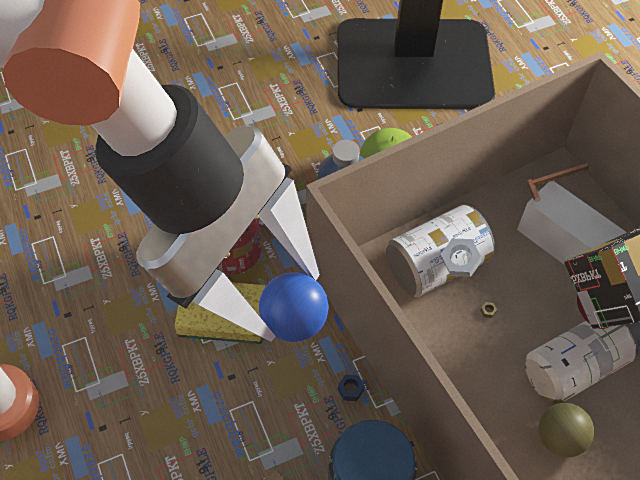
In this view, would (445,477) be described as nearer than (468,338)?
Yes

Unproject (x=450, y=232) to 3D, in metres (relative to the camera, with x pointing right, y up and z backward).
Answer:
(0.150, 0.009, -0.964)

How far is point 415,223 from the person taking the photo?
1.058 metres

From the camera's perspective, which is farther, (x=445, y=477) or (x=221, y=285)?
(x=445, y=477)

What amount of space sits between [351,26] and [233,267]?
1.454ft

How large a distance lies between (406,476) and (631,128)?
0.503m

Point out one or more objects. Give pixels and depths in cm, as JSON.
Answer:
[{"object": "nut", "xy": [352, 380], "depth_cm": 94.0}, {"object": "hex key", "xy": [551, 178], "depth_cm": 100.8}]

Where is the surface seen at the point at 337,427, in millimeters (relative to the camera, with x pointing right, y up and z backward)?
(19, -206, -920)

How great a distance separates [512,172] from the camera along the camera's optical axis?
1102 mm

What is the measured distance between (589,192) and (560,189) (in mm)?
93

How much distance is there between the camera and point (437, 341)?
3.190ft

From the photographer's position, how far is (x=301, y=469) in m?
0.895

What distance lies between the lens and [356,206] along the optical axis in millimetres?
957

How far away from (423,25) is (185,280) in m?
0.713

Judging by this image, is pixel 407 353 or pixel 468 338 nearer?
pixel 407 353

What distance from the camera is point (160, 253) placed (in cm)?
53.8

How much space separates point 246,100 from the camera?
1167 millimetres

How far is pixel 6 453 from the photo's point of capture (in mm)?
901
